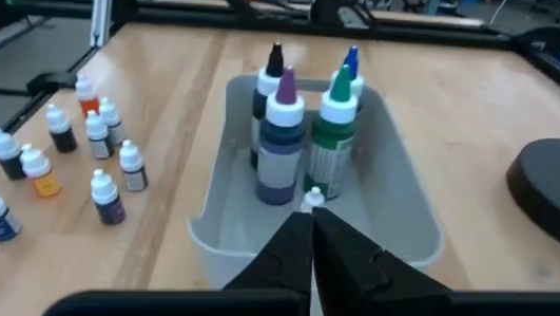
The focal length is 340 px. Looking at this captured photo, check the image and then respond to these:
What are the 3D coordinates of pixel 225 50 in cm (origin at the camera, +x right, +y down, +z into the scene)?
(-8.7, -17.1, 54.5)

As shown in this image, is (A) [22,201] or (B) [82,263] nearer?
(B) [82,263]

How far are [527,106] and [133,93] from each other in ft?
1.744

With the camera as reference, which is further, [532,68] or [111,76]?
[532,68]

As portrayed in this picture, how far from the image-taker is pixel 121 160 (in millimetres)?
280

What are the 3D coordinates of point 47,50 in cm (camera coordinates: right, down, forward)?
(-160.5, -74.4, 234.2)

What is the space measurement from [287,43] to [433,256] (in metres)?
0.482

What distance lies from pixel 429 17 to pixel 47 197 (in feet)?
2.576

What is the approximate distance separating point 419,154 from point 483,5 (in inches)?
148.54

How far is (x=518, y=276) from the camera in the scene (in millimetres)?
262

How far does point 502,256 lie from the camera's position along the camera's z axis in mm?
276

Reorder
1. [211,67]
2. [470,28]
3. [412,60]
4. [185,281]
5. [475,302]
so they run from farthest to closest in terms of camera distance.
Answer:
[470,28] > [412,60] > [211,67] > [185,281] > [475,302]

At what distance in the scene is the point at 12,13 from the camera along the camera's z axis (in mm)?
605

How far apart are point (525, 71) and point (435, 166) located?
36.0 centimetres

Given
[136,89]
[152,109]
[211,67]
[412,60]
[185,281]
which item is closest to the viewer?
[185,281]

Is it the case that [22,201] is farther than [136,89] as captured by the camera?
No

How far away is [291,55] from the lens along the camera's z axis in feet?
1.796

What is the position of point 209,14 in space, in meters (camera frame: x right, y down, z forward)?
(-0.129, -0.261, 0.623)

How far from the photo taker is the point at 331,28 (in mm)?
615

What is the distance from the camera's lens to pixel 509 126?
434 mm

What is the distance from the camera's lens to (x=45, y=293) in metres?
0.223

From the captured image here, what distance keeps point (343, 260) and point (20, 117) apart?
428 mm

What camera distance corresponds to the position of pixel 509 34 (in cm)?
64.6
